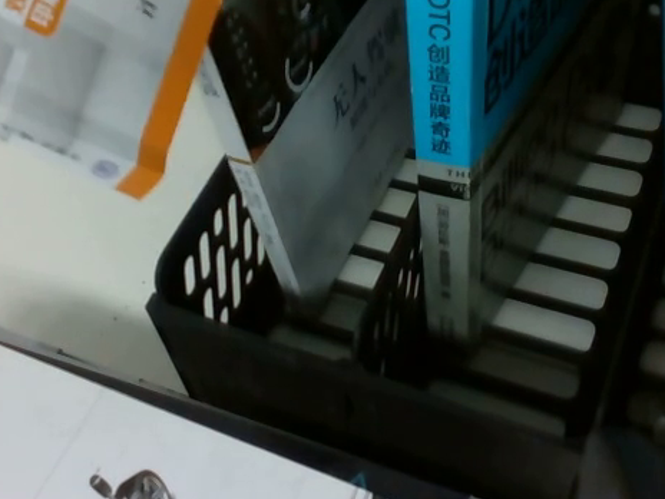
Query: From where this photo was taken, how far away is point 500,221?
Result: 35.3 centimetres
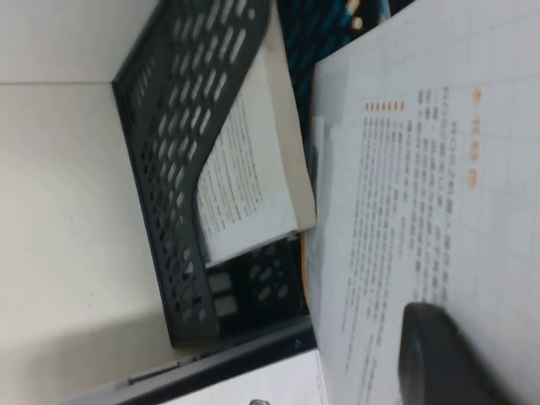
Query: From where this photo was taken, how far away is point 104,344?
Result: 44.5 centimetres
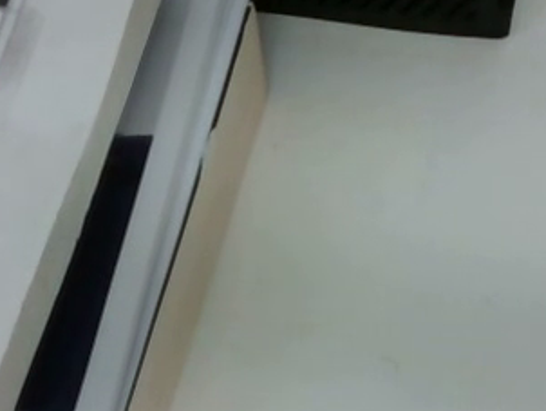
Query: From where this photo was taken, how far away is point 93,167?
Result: 26.4 centimetres
